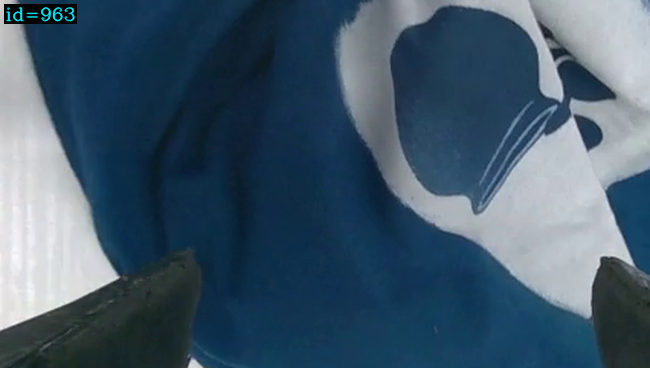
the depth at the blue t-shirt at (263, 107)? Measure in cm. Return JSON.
{"result_cm": 19.8}

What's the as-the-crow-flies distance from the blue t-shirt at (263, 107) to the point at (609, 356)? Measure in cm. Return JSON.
{"result_cm": 11.8}

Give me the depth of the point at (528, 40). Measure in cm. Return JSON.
{"result_cm": 20.2}

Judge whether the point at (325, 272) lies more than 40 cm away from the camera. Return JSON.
{"result": false}

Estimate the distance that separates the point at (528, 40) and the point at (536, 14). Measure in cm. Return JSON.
{"result_cm": 1.9}

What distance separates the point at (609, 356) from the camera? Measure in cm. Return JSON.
{"result_cm": 12.8}

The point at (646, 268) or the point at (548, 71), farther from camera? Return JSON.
{"result": "point at (646, 268)"}

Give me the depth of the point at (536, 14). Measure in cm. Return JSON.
{"result_cm": 21.5}

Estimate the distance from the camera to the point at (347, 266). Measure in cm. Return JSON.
{"result_cm": 20.7}

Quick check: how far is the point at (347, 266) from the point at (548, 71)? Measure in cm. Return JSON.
{"result_cm": 9.2}

